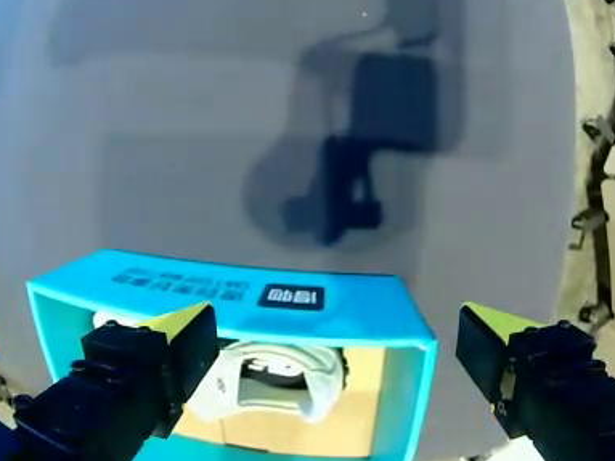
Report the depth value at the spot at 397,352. Around 0.325 m.
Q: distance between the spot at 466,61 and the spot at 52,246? Around 0.597 m.
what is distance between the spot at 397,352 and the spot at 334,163 Around 0.207 m.
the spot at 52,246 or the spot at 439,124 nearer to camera The spot at 439,124.
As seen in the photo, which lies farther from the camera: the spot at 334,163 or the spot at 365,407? The spot at 365,407.
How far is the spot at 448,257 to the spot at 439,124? Around 0.149 m.
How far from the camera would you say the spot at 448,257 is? Around 0.358 m.
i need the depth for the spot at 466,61 Around 0.313 m.
